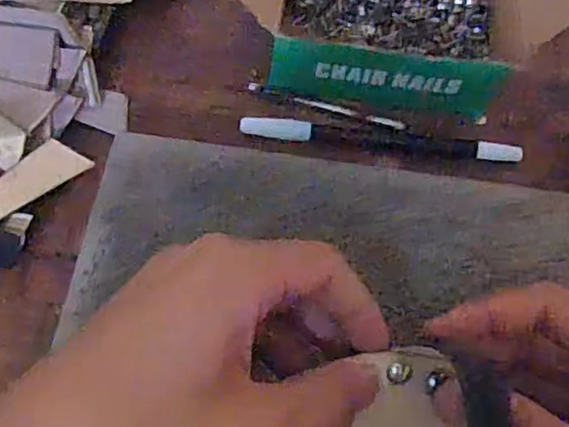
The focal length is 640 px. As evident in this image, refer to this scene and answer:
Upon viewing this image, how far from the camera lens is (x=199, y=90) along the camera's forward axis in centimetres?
34.5

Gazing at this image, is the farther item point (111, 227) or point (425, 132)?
point (425, 132)

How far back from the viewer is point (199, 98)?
34.4 centimetres

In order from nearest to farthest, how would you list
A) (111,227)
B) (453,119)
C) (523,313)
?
(523,313) < (111,227) < (453,119)

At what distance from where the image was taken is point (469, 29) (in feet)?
1.155

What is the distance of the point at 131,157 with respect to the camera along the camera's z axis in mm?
314

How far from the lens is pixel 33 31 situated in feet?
1.062

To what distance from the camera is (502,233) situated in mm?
313

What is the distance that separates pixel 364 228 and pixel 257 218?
5.2 cm

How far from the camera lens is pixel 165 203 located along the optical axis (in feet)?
1.000

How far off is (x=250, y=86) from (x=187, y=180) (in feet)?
0.231

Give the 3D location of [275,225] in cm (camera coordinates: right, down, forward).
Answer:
(-0.4, 0.5, 30.0)

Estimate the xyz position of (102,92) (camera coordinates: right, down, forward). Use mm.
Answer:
(-98, -65, 335)

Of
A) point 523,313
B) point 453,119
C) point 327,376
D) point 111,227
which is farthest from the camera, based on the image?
point 453,119

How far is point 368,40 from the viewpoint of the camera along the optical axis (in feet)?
1.125

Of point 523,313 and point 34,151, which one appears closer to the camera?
point 523,313

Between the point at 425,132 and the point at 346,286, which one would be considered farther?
the point at 425,132

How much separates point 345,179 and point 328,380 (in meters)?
0.141

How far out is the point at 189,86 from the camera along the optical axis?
346 mm

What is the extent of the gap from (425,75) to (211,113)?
115 mm

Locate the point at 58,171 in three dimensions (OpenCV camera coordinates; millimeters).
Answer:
(-113, -21, 312)

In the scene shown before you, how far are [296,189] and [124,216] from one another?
8.4 centimetres
